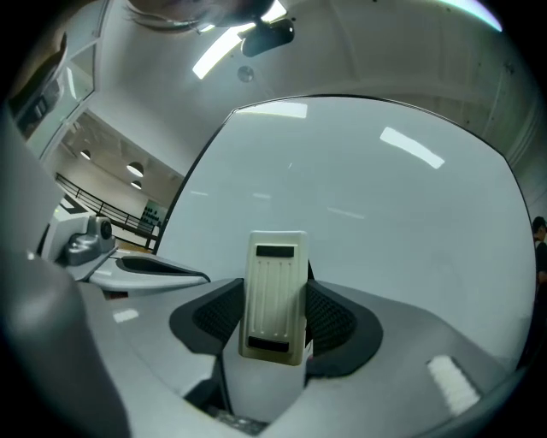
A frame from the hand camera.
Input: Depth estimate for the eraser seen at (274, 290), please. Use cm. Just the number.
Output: 9.4
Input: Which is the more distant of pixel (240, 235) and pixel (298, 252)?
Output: pixel (240, 235)
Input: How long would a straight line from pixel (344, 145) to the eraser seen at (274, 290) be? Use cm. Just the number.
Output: 26.5
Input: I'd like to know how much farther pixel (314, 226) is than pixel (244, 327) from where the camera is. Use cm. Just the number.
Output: 8.6
